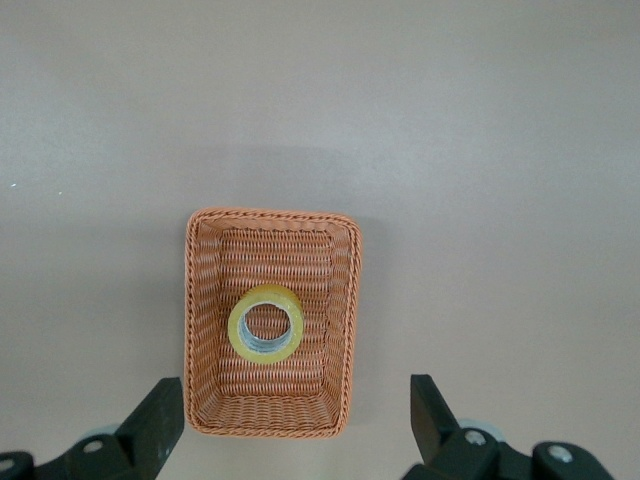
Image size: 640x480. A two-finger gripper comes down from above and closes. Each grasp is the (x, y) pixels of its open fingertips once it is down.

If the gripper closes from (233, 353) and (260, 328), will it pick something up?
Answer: Yes

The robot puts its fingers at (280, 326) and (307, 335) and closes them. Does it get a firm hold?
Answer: Yes

